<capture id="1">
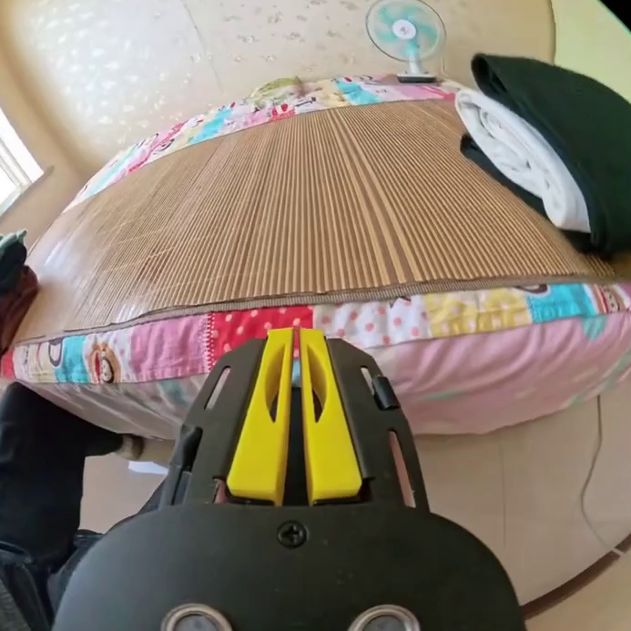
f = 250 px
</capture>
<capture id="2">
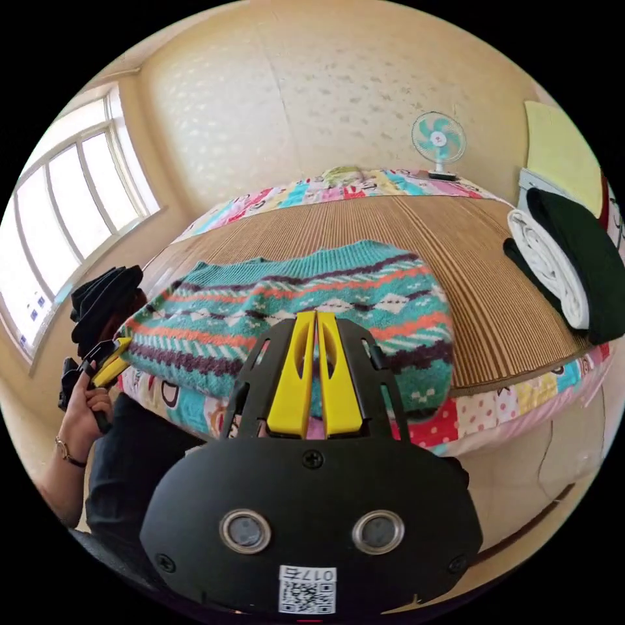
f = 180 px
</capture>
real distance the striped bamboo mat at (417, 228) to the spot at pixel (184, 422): 74 centimetres.
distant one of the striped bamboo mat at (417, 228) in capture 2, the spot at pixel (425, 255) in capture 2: The striped bamboo mat at (417, 228) in capture 2.
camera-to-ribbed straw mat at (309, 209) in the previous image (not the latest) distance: 37 centimetres.
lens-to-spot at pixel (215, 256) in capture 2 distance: 60 centimetres.
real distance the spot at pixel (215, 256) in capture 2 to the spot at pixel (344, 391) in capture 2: 69 centimetres.
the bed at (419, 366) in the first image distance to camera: 24 centimetres.
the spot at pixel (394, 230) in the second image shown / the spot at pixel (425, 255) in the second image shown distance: 15 centimetres.
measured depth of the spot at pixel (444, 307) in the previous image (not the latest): 24 centimetres.
